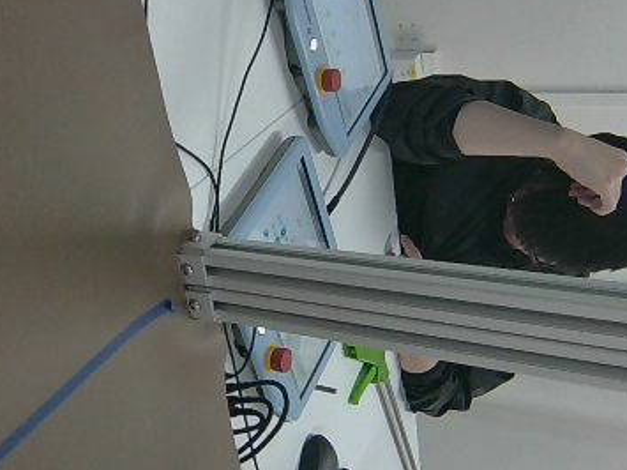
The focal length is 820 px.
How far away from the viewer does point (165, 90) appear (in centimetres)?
76.9

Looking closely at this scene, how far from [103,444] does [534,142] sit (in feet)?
2.719

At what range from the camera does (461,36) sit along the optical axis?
248.3 centimetres

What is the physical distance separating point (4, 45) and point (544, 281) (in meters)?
0.351

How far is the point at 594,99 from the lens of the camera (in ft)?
7.958

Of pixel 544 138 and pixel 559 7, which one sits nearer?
pixel 544 138

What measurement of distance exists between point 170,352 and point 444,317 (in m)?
0.213

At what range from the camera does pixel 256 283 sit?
1.966ft

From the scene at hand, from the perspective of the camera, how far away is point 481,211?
1399mm

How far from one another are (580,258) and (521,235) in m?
0.097

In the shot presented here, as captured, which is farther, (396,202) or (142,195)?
(396,202)

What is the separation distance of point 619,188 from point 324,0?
50.1 cm

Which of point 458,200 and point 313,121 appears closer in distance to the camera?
point 313,121

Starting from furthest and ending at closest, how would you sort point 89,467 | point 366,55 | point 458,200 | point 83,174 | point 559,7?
point 559,7 > point 458,200 > point 366,55 > point 89,467 > point 83,174

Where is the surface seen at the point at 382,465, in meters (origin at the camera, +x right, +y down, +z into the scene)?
(0.113, 0.388, 1.421)

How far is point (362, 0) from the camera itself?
110.2cm

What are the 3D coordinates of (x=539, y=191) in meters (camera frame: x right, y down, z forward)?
(0.342, -0.067, 1.303)

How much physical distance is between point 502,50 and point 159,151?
203.8 centimetres

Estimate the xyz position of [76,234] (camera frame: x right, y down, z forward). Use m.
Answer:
(-0.152, 0.000, 0.516)

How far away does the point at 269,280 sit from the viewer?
0.597 m

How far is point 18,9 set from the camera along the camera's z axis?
1.486ft

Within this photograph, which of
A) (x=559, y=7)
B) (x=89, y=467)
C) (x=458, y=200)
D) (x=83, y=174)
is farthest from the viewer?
(x=559, y=7)

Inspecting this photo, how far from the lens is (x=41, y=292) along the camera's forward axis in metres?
0.491
